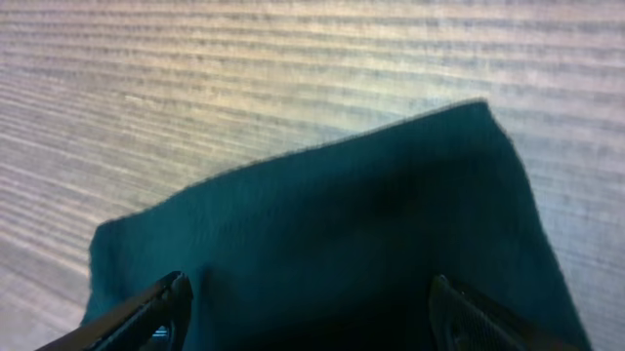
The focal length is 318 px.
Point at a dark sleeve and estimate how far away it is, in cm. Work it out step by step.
Position in the image: (343, 215)
Endpoints: (99, 228), (539, 225)
Apparent span = sqrt((539 - 99)^2 + (228 - 225)^2) = 440 px
Actual span ≈ 16.4 cm
Distance = focal length * actual span / apparent span = 318 * 16.4 / 440 = 11.9 cm
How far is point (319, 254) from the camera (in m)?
0.11
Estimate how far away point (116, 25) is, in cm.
15.8
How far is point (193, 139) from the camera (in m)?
0.13
